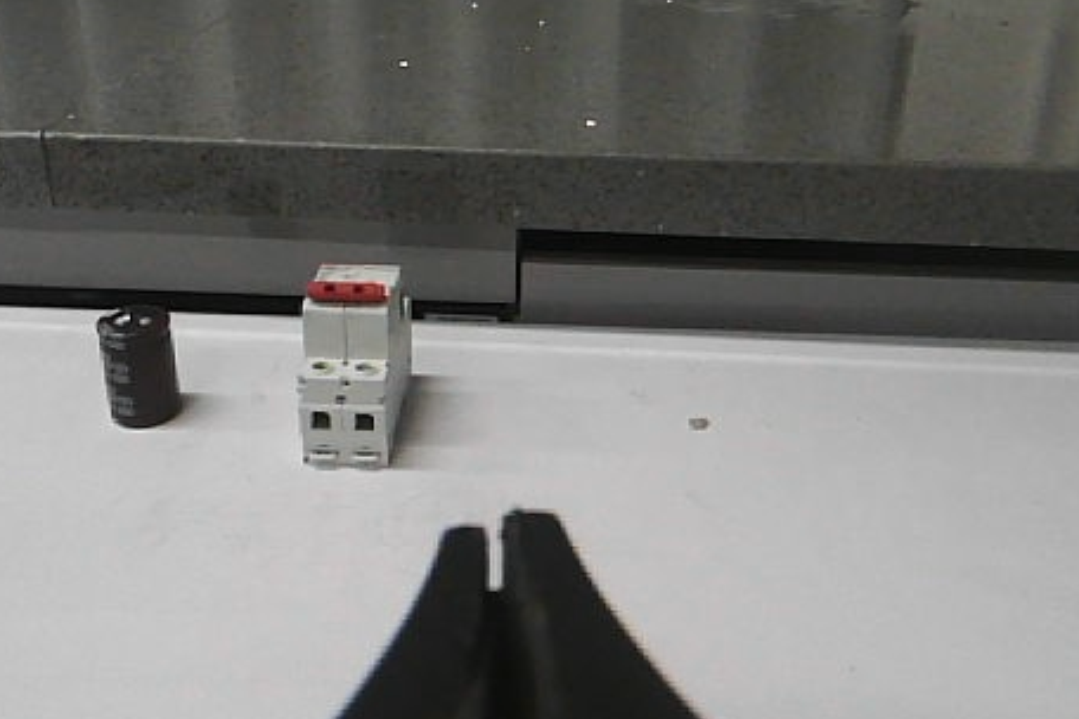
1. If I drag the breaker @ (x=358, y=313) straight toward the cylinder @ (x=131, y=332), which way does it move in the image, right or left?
left
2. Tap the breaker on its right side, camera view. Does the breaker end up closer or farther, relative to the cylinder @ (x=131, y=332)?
closer
